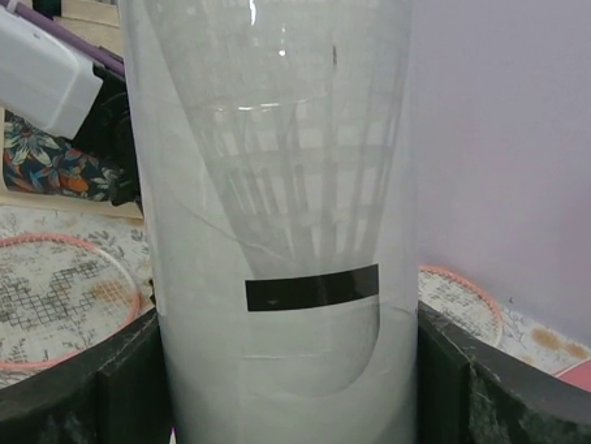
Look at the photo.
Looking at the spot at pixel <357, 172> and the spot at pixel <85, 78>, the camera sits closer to the spot at pixel <357, 172>.
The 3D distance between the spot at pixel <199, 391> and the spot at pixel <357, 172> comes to 5.3 cm.
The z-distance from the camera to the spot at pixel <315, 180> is 8.9 cm.
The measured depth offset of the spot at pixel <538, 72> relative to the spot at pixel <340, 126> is 52.5 cm.
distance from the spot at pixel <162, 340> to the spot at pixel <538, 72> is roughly 62.8 cm
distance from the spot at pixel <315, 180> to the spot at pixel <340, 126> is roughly 1.0 cm
